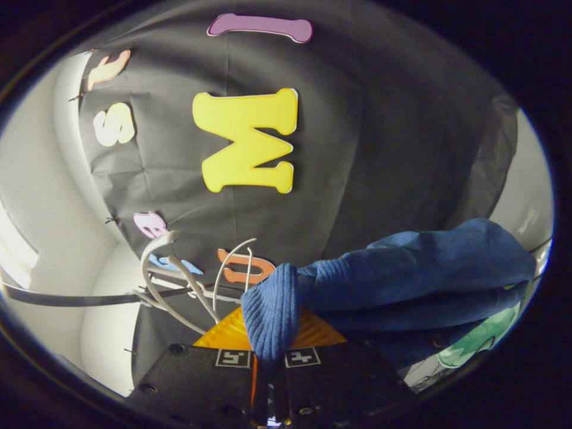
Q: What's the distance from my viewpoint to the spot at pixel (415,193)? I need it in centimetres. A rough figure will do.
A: 52
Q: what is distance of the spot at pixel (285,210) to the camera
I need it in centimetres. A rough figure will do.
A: 62
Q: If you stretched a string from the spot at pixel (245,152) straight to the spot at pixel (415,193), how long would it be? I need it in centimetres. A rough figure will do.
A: 56
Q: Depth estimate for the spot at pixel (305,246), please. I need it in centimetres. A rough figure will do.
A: 71
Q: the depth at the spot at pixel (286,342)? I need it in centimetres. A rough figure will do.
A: 7
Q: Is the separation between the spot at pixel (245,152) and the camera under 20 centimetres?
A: no
